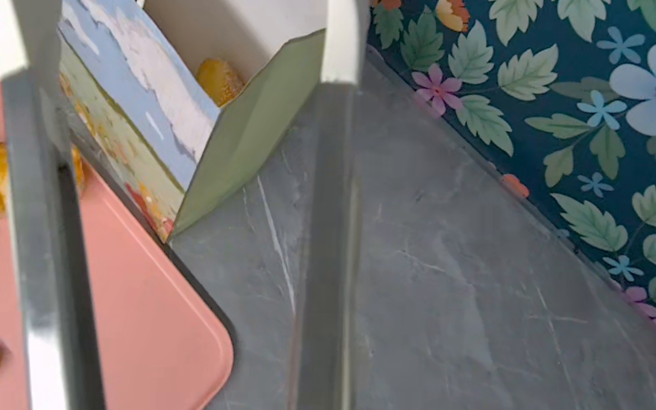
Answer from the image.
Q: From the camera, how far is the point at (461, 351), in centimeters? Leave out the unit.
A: 60.6
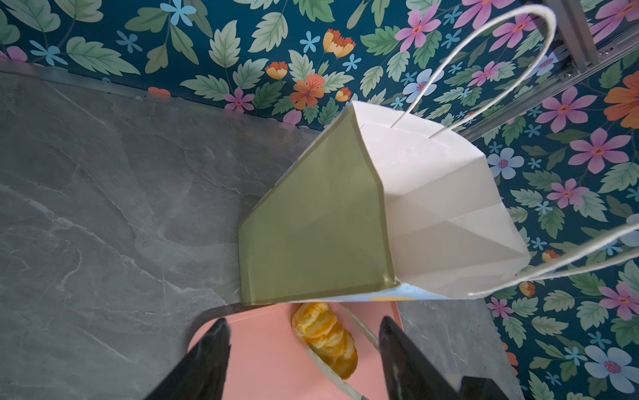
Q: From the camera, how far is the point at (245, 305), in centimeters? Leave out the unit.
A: 30.2
